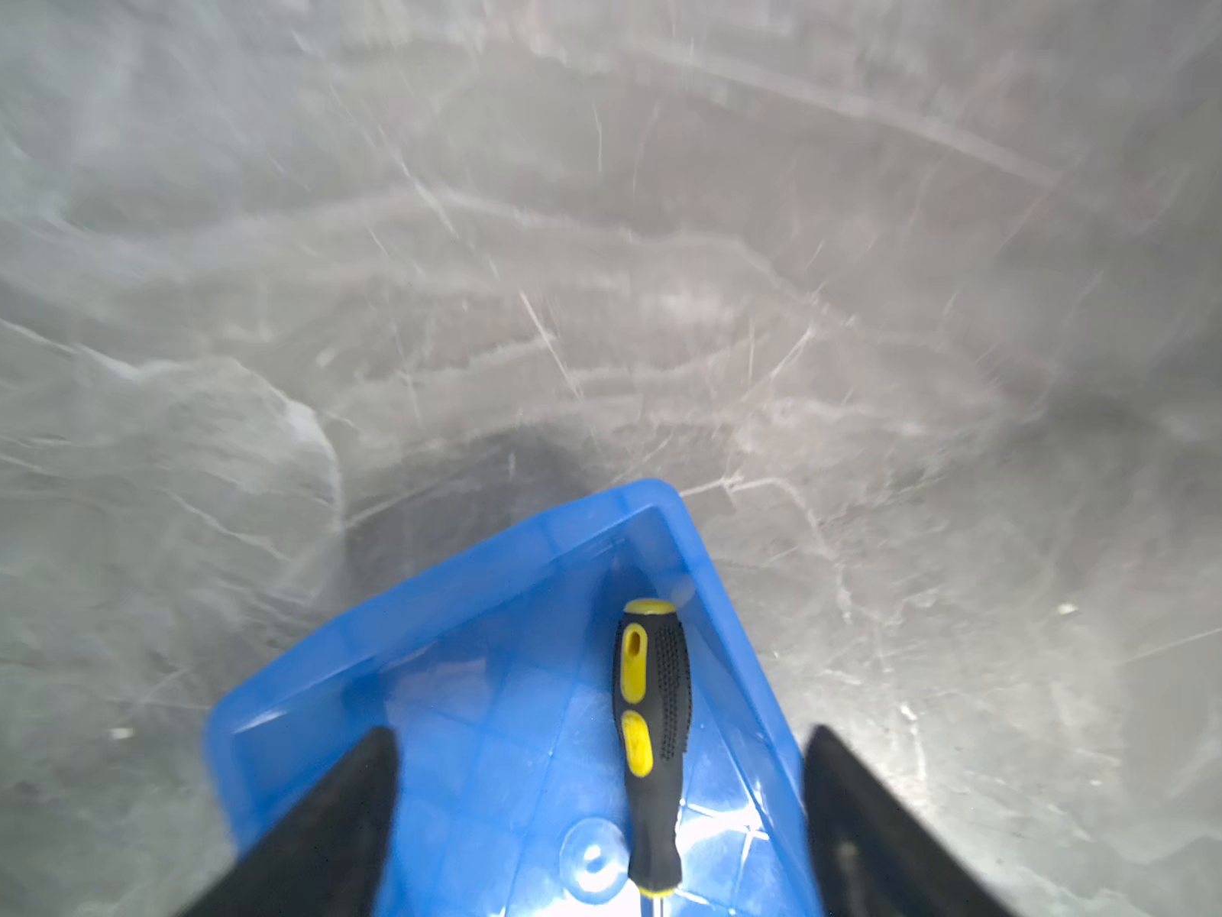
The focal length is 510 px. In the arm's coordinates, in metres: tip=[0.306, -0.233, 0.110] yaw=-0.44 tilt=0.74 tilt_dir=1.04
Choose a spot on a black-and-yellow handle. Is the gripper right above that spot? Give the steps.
Black-and-yellow handle: pixel (651, 673)
Going straight down, the gripper lands at: (576, 690)
Error right in the image: about 0.023 m
Error up in the image: about 0.008 m
Image right, in the arm's axes = (cos(yaw), sin(yaw)) = (cos(-0.44), sin(-0.44)) = (0.905, -0.426)
Image up, in the arm's axes = (-sin(yaw), cos(yaw)) = (0.426, 0.905)
Move = error right * image right + error up * image up = 0.023 * (0.905, -0.426) + 0.008 * (0.426, 0.905) = (0.024, -0.003) m
Goal = tip + move = (0.306, -0.233) + (0.024, -0.003) = (0.330, -0.236) m
Distance to move = sqrt(0.024^2 + (-0.003)^2) = 0.024 m
Lined up (within 0.02 m)? 0.024 >= 0.02, so no
